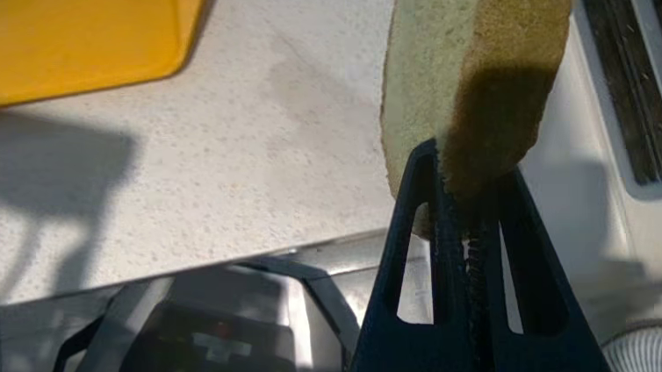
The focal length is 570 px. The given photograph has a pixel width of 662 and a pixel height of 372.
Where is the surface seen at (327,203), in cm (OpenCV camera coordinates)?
(-0.1, 1.5, 46.5)

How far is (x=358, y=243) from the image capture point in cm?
46.1

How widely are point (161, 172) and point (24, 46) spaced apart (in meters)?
0.168

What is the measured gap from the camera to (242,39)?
1.679 ft

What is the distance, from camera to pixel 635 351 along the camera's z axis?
37.8 centimetres

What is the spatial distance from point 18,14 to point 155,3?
0.395 feet

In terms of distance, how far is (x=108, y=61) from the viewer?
0.513 metres

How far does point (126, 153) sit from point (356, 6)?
0.235 m

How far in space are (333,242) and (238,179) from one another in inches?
3.73

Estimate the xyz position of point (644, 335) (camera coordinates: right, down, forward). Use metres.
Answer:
(0.221, 0.106, 0.374)

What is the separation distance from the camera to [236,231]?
474mm

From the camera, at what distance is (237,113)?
0.493m

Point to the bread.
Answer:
(485, 10)

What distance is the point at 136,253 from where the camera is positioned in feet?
1.584

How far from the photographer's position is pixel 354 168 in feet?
1.535
